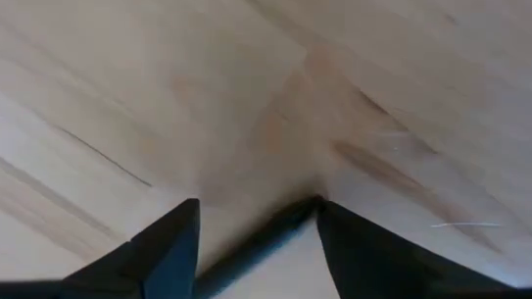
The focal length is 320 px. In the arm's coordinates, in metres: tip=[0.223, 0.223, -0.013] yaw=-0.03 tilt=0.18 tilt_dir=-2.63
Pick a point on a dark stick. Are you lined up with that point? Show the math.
Dark stick: pixel (250, 261)
Going straight down, the gripper lands at: (264, 205)
Offset right in the picture: about -0.003 m
Offset up in the picture: about -0.023 m
Picture right, in the arm's axes = (cos(yaw), sin(yaw)) = (cos(-0.03), sin(-0.03)) = (1.000, -0.030)
Picture up, in the arm's axes = (-sin(yaw), cos(yaw)) = (0.030, 1.000)
Move = offset right * picture right + offset up * picture up = -0.003 * (1.000, -0.030) + (-0.023) * (0.030, 1.000) = (-0.004, -0.023) m
Goal = tip + move = (0.223, 0.223) + (-0.004, -0.023) = (0.219, 0.200) m
Distance to move = sqrt((-0.004)^2 + (-0.023)^2) = 0.023 m
Lined up (within 0.02 m)? 0.023 >= 0.02, so no
